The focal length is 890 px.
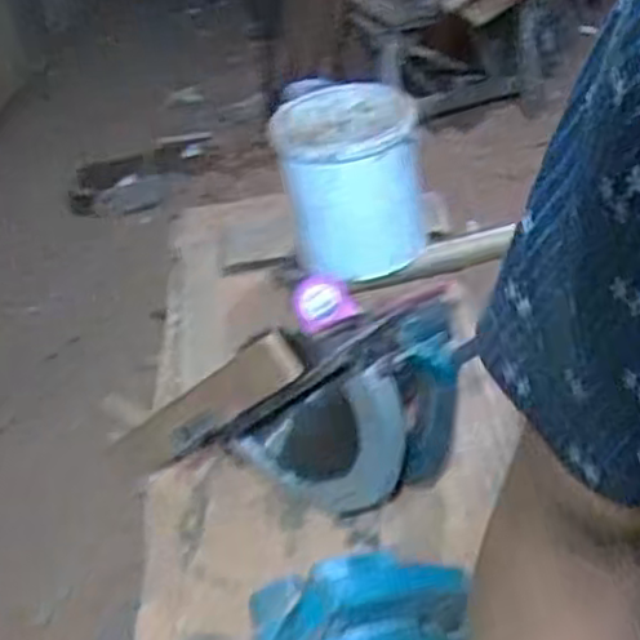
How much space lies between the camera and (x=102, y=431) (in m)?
2.179

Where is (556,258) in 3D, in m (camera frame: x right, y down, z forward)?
(0.087, -0.023, 0.320)

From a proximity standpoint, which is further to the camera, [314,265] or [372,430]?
[314,265]

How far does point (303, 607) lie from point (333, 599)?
0.079ft

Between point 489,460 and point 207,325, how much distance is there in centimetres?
45.7

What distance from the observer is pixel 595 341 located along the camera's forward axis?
0.310 meters

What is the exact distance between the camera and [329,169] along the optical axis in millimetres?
1034

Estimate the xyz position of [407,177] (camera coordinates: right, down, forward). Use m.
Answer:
(0.108, -0.176, 1.084)

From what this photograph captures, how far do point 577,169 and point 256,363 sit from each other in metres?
0.567

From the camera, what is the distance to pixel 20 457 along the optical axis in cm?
233.3

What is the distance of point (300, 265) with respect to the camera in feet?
3.920

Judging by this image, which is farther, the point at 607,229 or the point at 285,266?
the point at 285,266

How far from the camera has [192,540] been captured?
933mm

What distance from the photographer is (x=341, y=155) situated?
1.026 metres

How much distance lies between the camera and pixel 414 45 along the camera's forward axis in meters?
2.846

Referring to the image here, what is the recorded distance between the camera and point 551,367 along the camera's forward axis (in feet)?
1.105

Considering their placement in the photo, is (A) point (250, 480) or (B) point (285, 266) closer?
(A) point (250, 480)

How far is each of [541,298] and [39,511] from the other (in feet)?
7.246

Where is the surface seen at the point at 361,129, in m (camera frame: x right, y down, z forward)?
(0.057, -0.252, 1.162)

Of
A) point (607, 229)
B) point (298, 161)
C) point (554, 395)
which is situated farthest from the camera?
point (298, 161)

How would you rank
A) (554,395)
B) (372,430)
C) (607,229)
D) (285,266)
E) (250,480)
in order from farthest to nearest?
(285,266) → (250,480) → (372,430) → (554,395) → (607,229)

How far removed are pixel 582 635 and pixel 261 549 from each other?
22.22 inches

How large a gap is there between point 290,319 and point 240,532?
0.349 m
